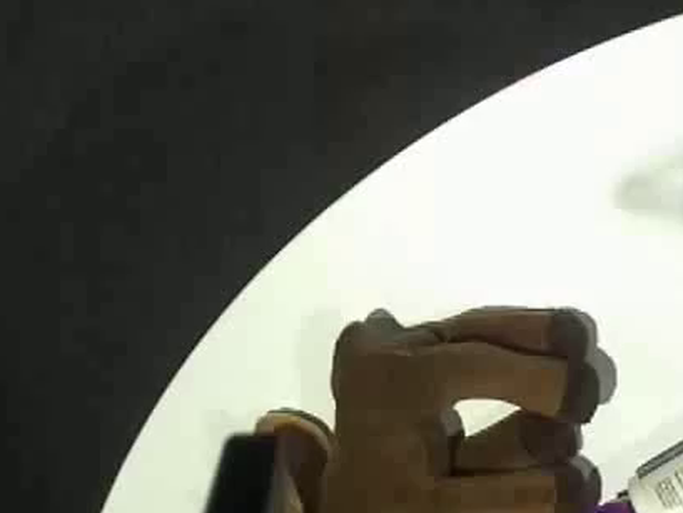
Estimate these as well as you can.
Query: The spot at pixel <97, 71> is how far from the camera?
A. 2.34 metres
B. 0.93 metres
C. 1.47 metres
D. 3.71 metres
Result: C
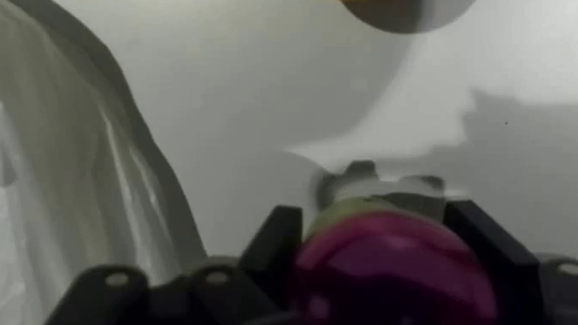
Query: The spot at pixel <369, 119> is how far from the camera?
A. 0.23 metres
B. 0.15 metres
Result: A
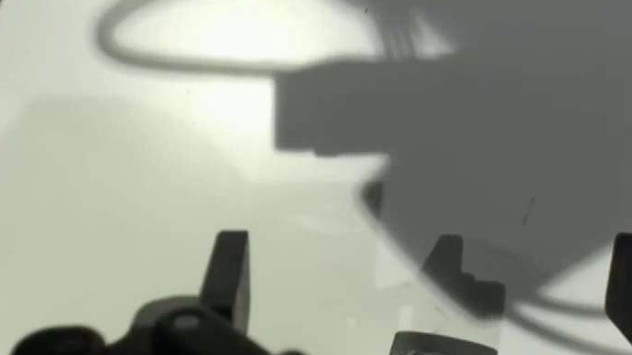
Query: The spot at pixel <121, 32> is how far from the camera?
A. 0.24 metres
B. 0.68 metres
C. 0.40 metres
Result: A
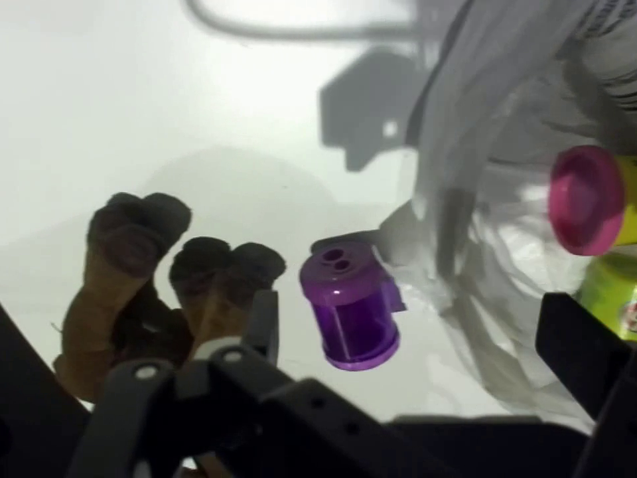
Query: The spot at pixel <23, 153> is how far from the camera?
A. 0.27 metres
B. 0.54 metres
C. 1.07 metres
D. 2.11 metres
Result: A
